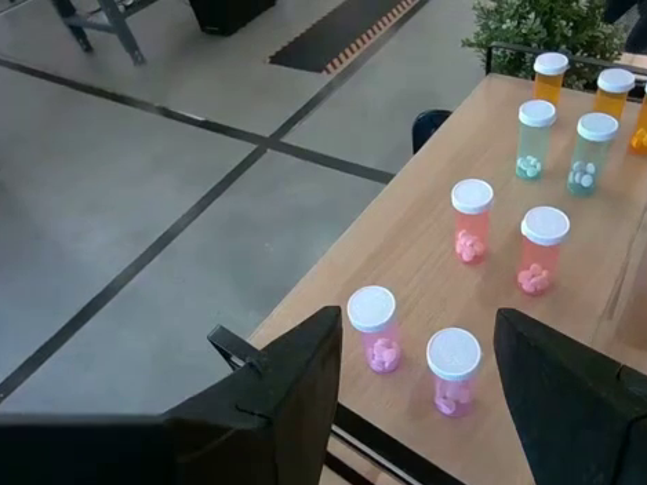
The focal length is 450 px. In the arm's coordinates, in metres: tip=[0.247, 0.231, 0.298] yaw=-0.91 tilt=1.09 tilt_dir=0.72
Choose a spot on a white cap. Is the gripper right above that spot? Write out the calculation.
White cap: pixel (453, 346)
Where the gripper would land: (446, 484)
Offset right in the picture ≈ 0.009 m
Offset up in the picture ≈ 0.054 m
Picture right, in the arm's axes = (cos(yaw), sin(yaw)) = (cos(-0.91), sin(-0.91)) = (0.614, -0.790)
Picture up, in the arm's axes = (-sin(yaw), cos(yaw)) = (0.790, 0.614)
Move = offset right × picture right + offset up × picture up = 0.009 × (0.614, -0.790) + 0.054 × (0.790, 0.614) = (0.048, 0.026) m
Goal = tip + move = (0.247, 0.231) + (0.048, 0.026) = (0.295, 0.257) m
Length of the move = √(0.048² + 0.026²) = 0.055 m
Lined up (within 0.02 m)? 0.055 ≥ 0.02, so no
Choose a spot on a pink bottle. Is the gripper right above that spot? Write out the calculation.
Pink bottle: pixel (373, 301)
Where the gripper would land: (446, 484)
Offset right in the picture ≈ -0.031 m
Offset up in the picture ≈ 0.084 m
Picture right, in the arm's axes = (cos(yaw), sin(yaw)) = (cos(-0.91), sin(-0.91)) = (0.614, -0.790)
Picture up, in the arm's axes = (-sin(yaw), cos(yaw)) = (0.790, 0.614)
Move = offset right × picture right + offset up × picture up = -0.031 × (0.614, -0.790) + 0.084 × (0.790, 0.614) = (0.047, 0.076) m
Goal = tip + move = (0.247, 0.231) + (0.047, 0.076) = (0.294, 0.307) m
Length of the move = √(0.047² + 0.076²) = 0.089 m
Lined up (within 0.02 m)? 0.089 ≥ 0.02, so no
